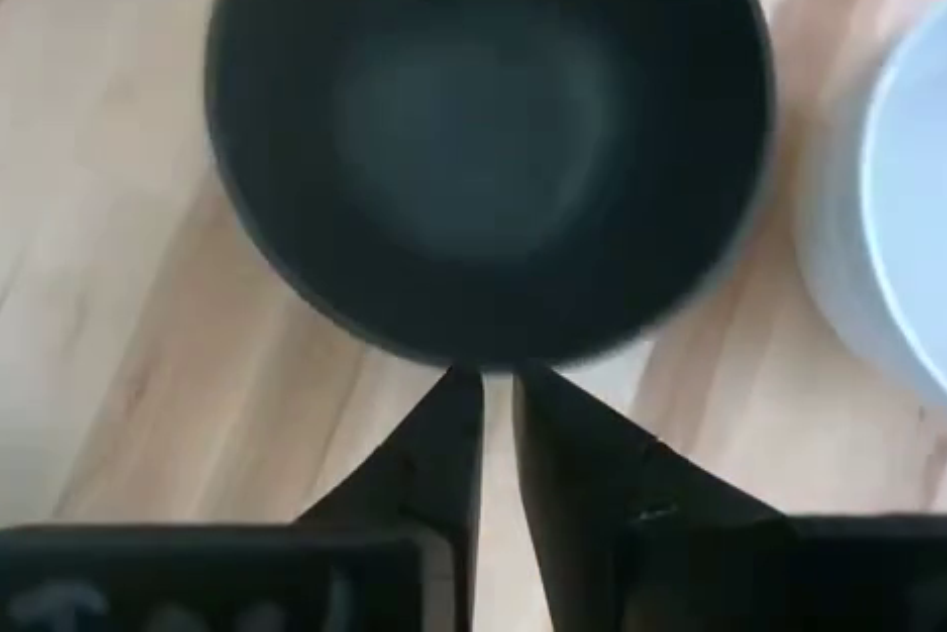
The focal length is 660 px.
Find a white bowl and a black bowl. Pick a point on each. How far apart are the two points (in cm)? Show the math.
White bowl: pixel (939, 176), depth ≈ 25.5 cm
Black bowl: pixel (491, 97), depth ≈ 22.5 cm
Difference across the image ≈ 18.0 cm
Depth difference = 25.5 − 22.5 = 3.0 cm
Total distance = √(difference across the image² + depth difference²) = √(18.0² + 3.0²) = 18.2 cm
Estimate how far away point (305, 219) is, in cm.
18.3
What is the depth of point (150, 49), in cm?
22.9
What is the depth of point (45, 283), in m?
0.221
